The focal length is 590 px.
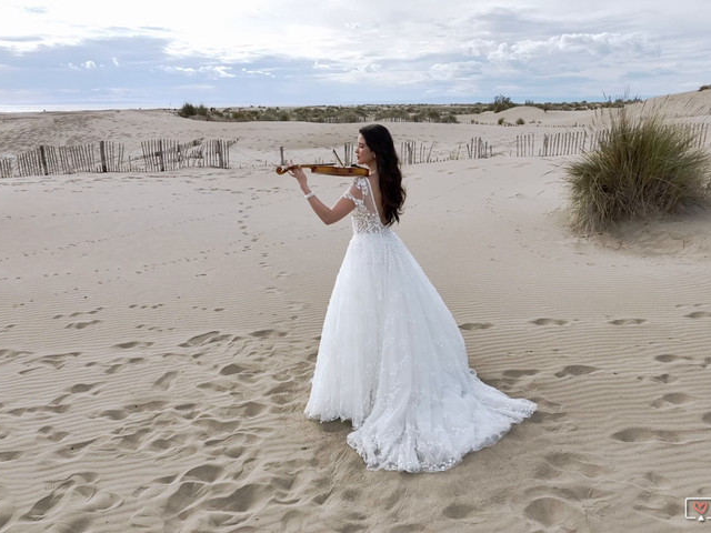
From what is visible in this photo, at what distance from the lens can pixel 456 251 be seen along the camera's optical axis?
8.37 metres

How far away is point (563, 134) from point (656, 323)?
73.6ft

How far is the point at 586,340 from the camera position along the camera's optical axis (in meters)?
4.98

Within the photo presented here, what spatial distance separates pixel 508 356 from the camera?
15.7 feet

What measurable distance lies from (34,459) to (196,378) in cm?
133

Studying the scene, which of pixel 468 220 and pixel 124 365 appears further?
pixel 468 220

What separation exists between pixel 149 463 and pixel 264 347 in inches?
73.9

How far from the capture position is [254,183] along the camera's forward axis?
15.8 meters

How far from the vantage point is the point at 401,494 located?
3.08 metres

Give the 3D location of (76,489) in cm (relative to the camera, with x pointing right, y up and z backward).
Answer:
(-159, -127, -333)

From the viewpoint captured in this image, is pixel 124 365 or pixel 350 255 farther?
pixel 124 365

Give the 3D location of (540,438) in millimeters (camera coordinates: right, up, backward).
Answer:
(1108, -1028, -3519)

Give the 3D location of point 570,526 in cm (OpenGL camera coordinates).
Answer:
(102, -123, -278)

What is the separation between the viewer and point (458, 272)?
737cm

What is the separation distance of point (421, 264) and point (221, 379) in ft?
12.2

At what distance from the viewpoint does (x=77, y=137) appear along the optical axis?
29.9m

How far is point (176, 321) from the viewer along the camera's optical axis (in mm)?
6093

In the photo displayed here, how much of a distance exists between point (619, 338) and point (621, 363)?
547 mm

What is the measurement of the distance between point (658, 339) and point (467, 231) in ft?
15.4

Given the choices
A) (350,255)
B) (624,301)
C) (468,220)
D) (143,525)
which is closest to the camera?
(143,525)

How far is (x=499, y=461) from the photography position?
328 cm

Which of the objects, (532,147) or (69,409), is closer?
(69,409)

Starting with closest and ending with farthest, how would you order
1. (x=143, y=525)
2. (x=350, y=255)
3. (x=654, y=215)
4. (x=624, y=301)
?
(x=143, y=525) < (x=350, y=255) < (x=624, y=301) < (x=654, y=215)
